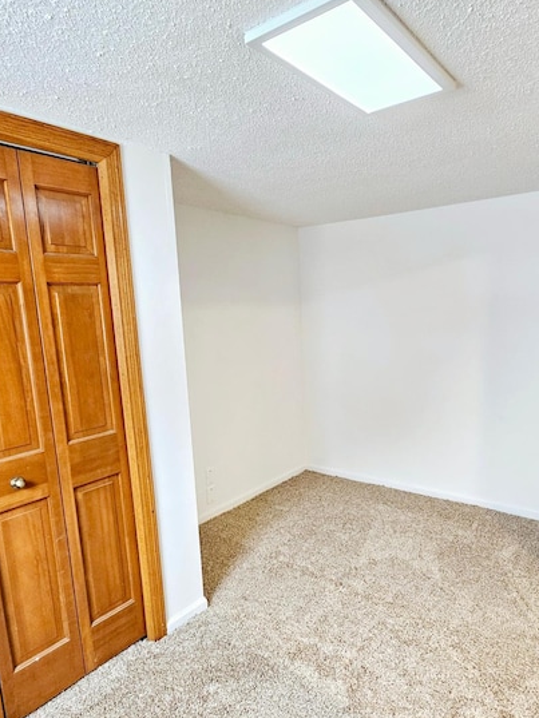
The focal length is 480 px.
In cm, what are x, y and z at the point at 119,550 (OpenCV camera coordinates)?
(-65, 85, 205)

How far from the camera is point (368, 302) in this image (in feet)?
12.8

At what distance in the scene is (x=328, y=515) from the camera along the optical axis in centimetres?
338

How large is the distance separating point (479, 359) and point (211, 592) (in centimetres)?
237

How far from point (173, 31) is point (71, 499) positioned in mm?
1593

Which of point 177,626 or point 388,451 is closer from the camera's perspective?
point 177,626

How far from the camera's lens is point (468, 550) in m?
2.80

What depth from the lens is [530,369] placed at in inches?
125

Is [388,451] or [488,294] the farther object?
[388,451]

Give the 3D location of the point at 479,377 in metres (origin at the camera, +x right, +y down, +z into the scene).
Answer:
(1.51, 0.15, 3.38)

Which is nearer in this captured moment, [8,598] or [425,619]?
[8,598]

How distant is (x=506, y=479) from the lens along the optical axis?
332cm

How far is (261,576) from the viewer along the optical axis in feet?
8.62

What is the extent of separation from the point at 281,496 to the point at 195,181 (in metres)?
2.41

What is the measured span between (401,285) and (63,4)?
2987mm

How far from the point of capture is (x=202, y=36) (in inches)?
49.8

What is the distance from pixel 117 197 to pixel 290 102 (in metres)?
0.79

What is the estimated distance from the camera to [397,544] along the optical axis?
2.91 m

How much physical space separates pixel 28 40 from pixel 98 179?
700 mm

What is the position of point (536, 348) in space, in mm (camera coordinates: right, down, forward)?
(1778, -57, 3136)

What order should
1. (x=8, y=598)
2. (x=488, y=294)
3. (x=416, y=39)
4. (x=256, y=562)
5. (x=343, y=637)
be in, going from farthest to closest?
(x=488, y=294)
(x=256, y=562)
(x=343, y=637)
(x=8, y=598)
(x=416, y=39)

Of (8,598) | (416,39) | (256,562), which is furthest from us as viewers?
(256,562)

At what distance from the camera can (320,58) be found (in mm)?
1378
